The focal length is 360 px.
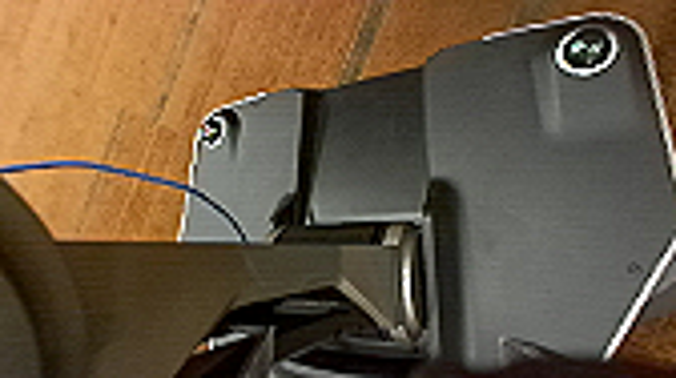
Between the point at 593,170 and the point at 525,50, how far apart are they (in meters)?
0.160

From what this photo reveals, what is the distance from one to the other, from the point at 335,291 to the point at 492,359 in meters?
0.188

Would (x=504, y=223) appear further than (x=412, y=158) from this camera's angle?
No

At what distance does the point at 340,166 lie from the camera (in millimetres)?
534

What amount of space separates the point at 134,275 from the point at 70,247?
24 mm

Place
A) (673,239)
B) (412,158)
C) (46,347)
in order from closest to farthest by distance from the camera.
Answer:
1. (46,347)
2. (673,239)
3. (412,158)

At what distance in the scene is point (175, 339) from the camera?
0.487 feet

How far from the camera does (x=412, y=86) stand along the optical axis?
0.522 m

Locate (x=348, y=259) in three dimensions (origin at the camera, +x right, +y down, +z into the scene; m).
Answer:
(0.008, 0.055, 0.283)

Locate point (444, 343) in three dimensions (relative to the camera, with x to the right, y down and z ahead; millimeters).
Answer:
(107, 156, 364)

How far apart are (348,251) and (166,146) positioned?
0.993 metres

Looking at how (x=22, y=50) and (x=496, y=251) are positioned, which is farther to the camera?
(x=22, y=50)

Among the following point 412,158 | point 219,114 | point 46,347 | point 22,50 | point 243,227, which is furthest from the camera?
point 22,50

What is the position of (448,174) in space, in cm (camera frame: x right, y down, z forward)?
(12.9, -1.6, 42.3)

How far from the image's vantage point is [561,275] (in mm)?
359

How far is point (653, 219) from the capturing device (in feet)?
1.099

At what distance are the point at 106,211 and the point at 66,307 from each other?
1.272 meters

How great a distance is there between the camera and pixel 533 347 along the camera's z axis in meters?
0.115

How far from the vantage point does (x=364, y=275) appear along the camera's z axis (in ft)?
0.974

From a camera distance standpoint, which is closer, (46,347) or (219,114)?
(46,347)

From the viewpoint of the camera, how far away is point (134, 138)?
116.9 cm

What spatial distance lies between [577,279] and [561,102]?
7.35 inches

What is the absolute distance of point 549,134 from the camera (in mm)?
392
